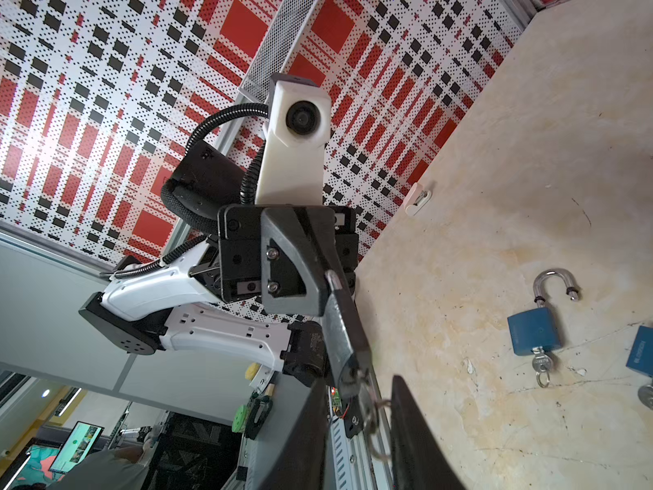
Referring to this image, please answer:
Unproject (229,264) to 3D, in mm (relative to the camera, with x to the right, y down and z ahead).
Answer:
(-64, 12, 194)

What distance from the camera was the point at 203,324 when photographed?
472 millimetres

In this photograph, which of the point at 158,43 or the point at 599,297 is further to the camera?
the point at 158,43

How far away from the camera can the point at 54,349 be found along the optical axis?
844mm

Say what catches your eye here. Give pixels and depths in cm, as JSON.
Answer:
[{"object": "padlock", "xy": [533, 332], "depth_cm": 26.9}]

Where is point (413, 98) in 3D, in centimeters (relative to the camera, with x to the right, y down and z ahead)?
(21.4, -33.5, 64.3)

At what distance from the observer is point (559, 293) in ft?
0.903

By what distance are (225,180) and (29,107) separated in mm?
646

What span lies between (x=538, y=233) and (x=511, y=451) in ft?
0.764

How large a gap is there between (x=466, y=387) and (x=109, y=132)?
80.3 centimetres

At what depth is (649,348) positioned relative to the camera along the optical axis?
0.191 meters

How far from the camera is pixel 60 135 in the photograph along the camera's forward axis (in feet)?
2.068

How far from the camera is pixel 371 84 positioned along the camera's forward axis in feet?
2.052

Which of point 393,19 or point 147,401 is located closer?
point 393,19

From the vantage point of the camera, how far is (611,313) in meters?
0.229

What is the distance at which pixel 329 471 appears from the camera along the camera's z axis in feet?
1.560

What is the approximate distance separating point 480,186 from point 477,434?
13.81 inches

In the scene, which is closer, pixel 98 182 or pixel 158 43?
pixel 158 43
